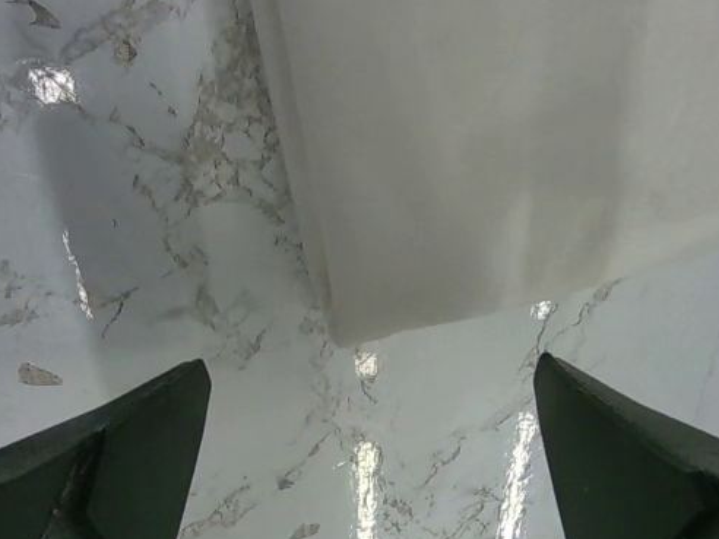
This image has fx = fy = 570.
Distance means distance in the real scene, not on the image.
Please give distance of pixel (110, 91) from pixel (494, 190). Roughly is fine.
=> 4 in
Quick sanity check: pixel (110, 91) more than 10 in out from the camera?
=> no
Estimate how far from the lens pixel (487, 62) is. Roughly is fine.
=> 6 in
